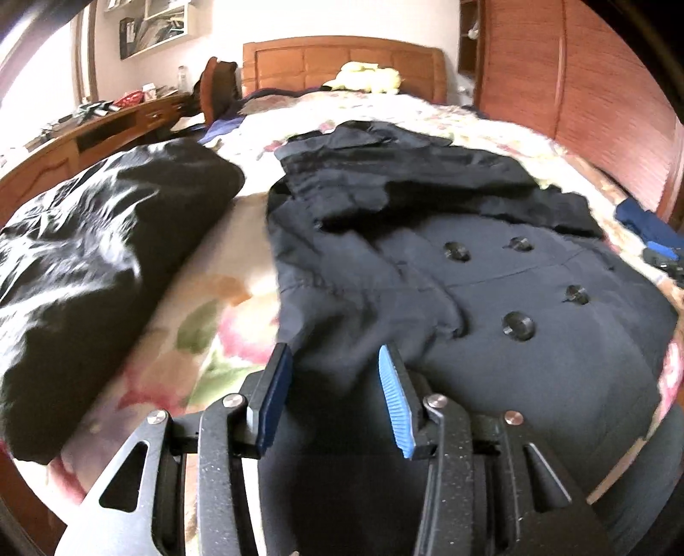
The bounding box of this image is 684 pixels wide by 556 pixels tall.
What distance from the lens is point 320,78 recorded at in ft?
4.253

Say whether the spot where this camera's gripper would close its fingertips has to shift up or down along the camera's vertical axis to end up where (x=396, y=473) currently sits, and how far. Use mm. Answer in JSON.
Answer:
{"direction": "down", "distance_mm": 45}

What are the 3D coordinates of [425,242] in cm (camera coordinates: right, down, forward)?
(8.1, -4.1, 22.7)

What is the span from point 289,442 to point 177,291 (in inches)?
6.23

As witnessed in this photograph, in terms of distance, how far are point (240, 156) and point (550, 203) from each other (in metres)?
0.553

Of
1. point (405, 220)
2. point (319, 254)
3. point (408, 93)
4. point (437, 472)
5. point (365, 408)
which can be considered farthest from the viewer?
point (408, 93)

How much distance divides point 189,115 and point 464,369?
1870 millimetres

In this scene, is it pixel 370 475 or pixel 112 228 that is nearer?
pixel 370 475

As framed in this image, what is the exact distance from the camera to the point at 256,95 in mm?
1195

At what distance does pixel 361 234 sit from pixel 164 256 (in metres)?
0.167

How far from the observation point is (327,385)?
126 millimetres

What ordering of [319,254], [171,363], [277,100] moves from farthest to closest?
[277,100] > [319,254] > [171,363]

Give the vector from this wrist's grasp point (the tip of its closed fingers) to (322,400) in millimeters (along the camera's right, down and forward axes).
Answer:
(-6, 19, -10)

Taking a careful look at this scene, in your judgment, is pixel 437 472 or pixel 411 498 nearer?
pixel 437 472

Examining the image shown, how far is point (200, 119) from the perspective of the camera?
1067mm

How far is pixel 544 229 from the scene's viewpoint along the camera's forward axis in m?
0.248

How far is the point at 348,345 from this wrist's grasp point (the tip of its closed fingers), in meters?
0.016

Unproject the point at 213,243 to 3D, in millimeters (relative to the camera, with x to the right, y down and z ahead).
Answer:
(-121, -44, 244)

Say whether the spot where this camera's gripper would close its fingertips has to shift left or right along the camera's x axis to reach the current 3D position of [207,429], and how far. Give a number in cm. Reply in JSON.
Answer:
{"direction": "left", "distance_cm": 3.6}

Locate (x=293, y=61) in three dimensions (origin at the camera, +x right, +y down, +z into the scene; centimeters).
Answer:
(-26.2, -144.5, 121.4)

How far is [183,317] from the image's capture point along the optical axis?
0.172 meters

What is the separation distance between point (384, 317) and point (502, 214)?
0.224 metres

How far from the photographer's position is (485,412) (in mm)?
106

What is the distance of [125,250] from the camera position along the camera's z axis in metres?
0.145

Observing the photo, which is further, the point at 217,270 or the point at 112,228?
the point at 217,270

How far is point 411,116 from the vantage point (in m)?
0.931

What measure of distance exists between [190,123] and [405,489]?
1.587m
